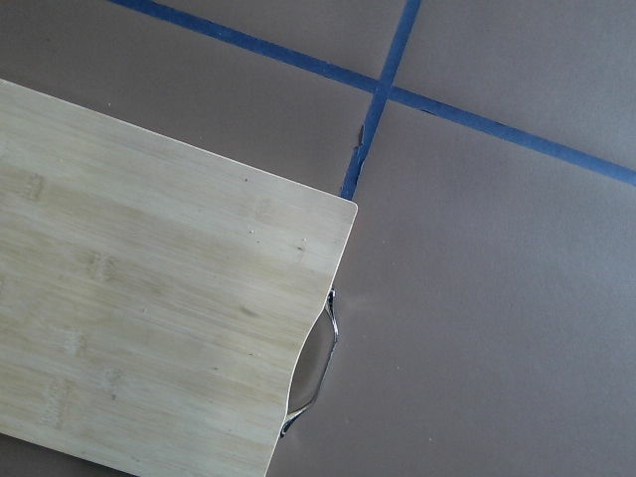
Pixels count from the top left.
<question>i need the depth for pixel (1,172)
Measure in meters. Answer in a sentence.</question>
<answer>Pixel (1,172) appears at a camera distance of 0.319 metres.</answer>
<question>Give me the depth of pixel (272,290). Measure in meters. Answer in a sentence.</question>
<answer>The distance between the lens and pixel (272,290) is 0.330 metres.</answer>
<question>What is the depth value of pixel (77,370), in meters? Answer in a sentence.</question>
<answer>Pixel (77,370) lies at roughly 0.328 metres from the camera.</answer>
